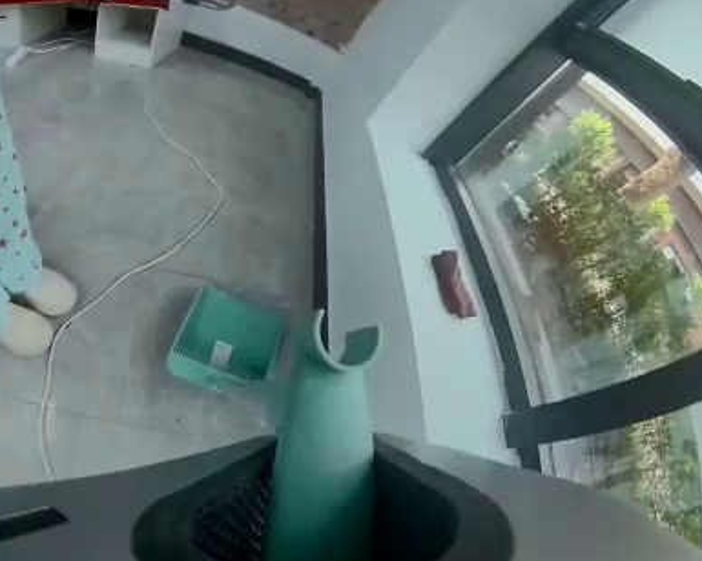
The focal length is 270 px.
### Can you tell if the spot at pixel 412,84 is closer to the camera than the spot at pixel 137,317? (Y/N)
N

### closer to camera: the spot at pixel 289,55 or the spot at pixel 199,221?
the spot at pixel 199,221

### distance from camera to the spot at pixel 553,234? Roughly is fine.
67 cm

